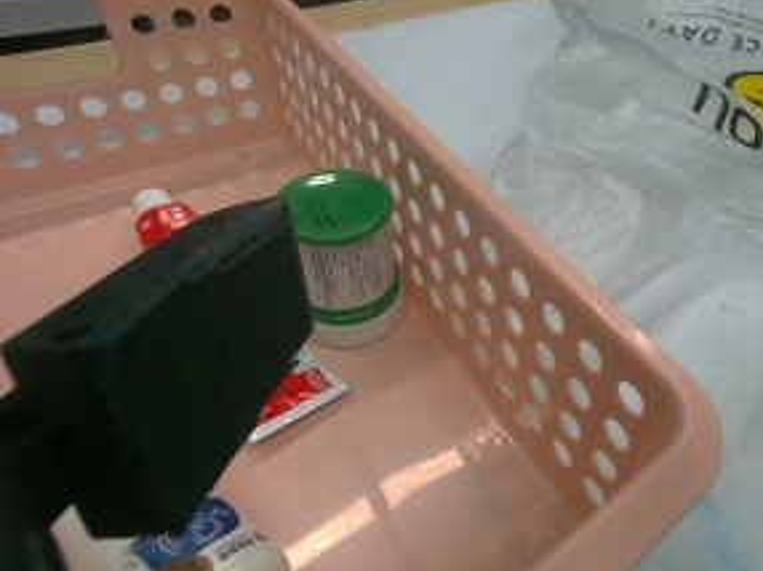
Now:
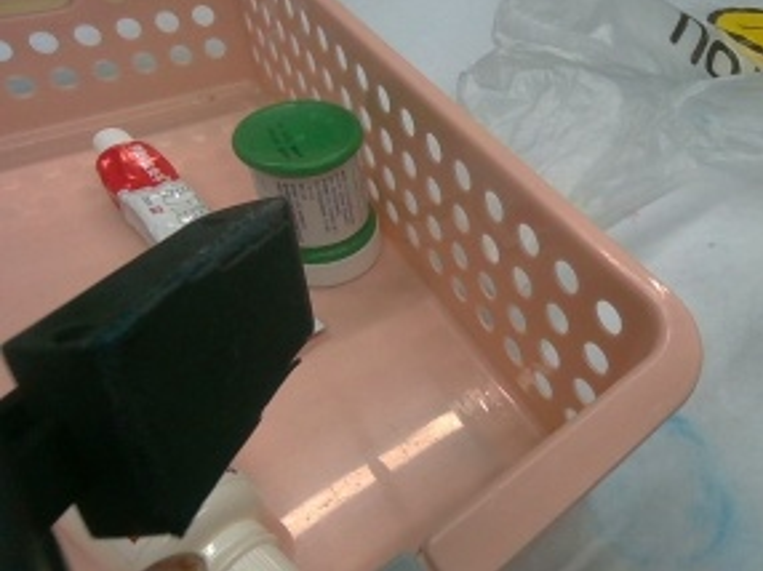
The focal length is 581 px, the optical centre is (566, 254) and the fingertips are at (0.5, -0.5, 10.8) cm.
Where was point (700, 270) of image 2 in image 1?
[713, 333]
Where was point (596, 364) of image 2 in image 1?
[617, 440]
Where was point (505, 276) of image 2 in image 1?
[528, 348]
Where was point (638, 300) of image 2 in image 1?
[660, 386]
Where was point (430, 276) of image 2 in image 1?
[452, 339]
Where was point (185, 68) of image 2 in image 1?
[221, 128]
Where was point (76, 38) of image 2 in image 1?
[122, 103]
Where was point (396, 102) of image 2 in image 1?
[426, 178]
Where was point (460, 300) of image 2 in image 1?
[482, 365]
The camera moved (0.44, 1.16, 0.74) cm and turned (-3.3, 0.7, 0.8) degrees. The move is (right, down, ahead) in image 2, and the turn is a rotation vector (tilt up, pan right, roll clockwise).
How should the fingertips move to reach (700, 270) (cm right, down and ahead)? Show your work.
Same point in image 1: (713, 333)
Lens distortion: small
Corrected for the turn = (713, 333) rotated by (3.3, -0.7, -0.8) degrees = (705, 297)
Disparity in y = 297 - 270 = 27 px
Pixels from centre = 297 - 254 = 43 px
Depth = (focal length · move down - pixels from centre · move ahead) / disparity = (581 · 1.16 - 43 · 0.74) / 27 = (673.96 - 31.82) / 27 = 642.14 / 27 = 23.8 cm
Right of the camera = (x - centre x) · depth / focal length = (700 - 566) · 23.8 / 581 = 5.5 cm
Down from the camera = (y - centre y) · depth / focal length = (270 - 254) · 23.8 / 581 = 0.7 cm
From the fingertips = (right, down, depth) - fingertips = (5.5, 0.7, 23.8) - (0.5, -0.5, 10.8) = (5.0, 1.2, 13.0) cm
Would the fingertips close on that exact spot? no
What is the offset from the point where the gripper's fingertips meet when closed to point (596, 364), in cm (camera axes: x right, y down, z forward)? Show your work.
Same point in image 1: (617, 440)
Lens distortion: small
Corrected for the turn = (617, 440) rotated by (3.3, -0.7, -0.8) degrees = (611, 403)
Disparity in y = 403 - 364 = 39 px
Pixels from centre = 403 - 254 = 149 px
Depth = (focal length · move down - pixels from centre · move ahead) / disparity = (581 · 1.16 - 149 · 0.74) / 39 = (673.96 - 110.26) / 39 = 563.7 / 39 = 14.5 cm
Right of the camera = (x - centre x) · depth / focal length = (596 - 566) · 14.5 / 581 = 0.7 cm
Down from the camera = (y - centre y) · depth / focal length = (364 - 254) · 14.5 / 581 = 2.7 cm
From the fingertips = (right, down, depth) - fingertips = (0.7, 2.7, 14.5) - (0.5, -0.5, 10.8) = (0.2, 3.2, 3.7) cm
Would the fingertips close on that exact spot? no
